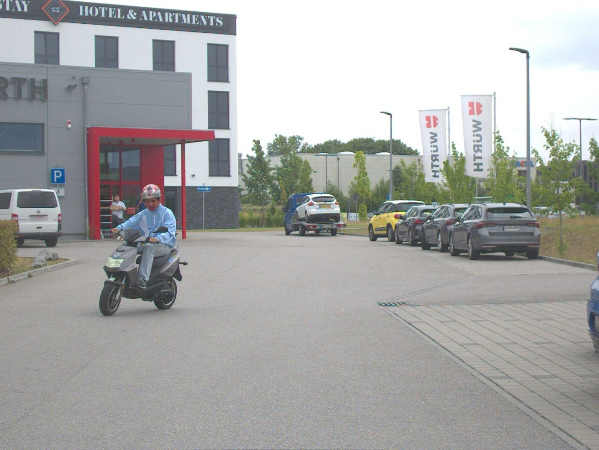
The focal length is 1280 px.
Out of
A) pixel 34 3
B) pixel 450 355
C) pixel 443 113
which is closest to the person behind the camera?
pixel 450 355

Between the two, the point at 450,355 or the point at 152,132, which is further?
the point at 152,132

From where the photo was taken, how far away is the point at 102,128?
4985cm

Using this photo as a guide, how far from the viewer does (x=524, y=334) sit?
14.5 m

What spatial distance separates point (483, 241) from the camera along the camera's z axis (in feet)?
110

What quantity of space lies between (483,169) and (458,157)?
7269 millimetres

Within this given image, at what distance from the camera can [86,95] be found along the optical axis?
49714mm

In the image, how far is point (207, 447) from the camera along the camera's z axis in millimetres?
7791

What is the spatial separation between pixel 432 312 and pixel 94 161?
3417 centimetres

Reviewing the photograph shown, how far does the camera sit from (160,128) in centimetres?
5071

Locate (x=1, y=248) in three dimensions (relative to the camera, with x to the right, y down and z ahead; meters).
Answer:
(-5.34, 0.41, 22.92)

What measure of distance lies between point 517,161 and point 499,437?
49.6 metres

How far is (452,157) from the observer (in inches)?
2671

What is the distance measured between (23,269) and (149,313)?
33.0 ft

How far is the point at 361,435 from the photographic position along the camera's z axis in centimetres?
832

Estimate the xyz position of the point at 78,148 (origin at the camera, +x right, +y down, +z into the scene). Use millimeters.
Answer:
(-8576, -2939, 49567)

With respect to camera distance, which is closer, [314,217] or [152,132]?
[152,132]

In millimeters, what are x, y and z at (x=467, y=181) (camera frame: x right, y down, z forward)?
(8217, -2096, 62803)

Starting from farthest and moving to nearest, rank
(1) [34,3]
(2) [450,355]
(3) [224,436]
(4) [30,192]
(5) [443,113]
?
1. (1) [34,3]
2. (5) [443,113]
3. (4) [30,192]
4. (2) [450,355]
5. (3) [224,436]

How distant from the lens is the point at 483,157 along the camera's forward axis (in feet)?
198

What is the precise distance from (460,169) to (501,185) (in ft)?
19.6

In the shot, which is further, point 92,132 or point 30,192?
point 92,132

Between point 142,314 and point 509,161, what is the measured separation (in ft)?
138
